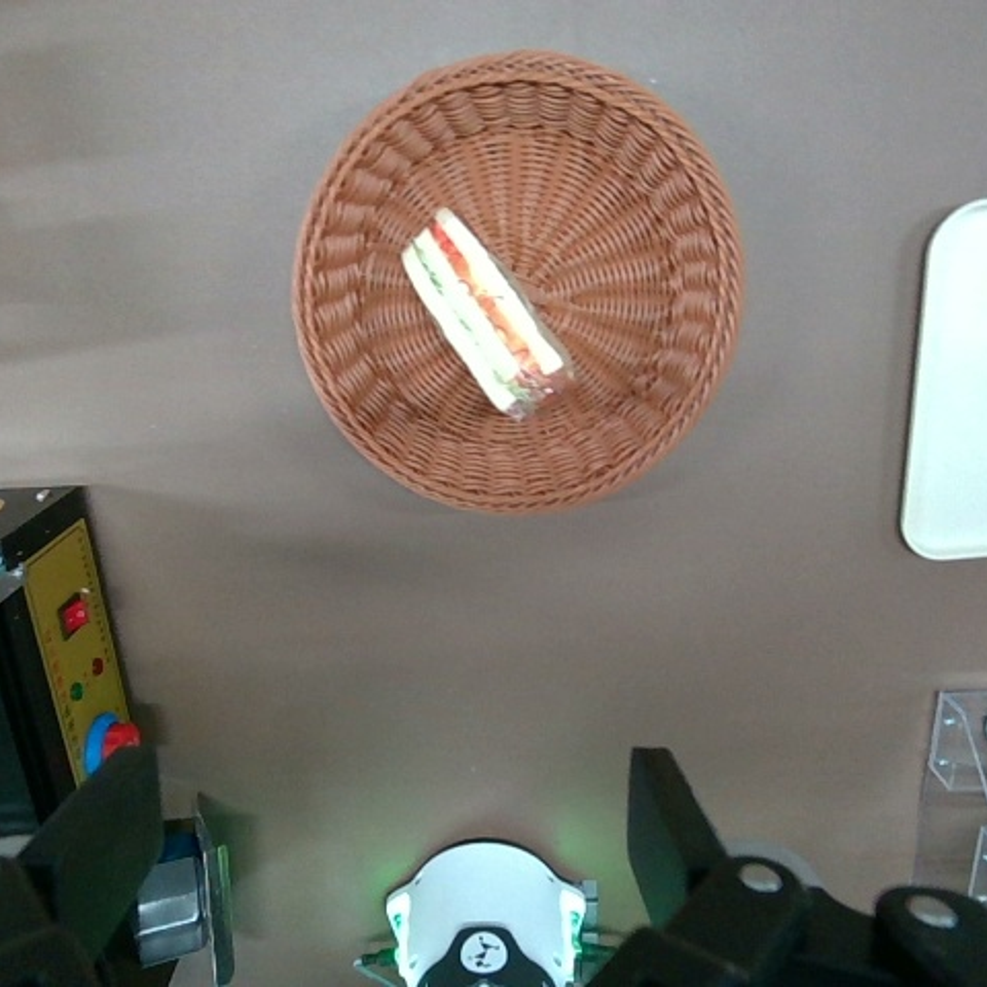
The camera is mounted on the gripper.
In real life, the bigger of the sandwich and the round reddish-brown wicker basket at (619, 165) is the round reddish-brown wicker basket.
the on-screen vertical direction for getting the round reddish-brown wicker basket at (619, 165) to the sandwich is down
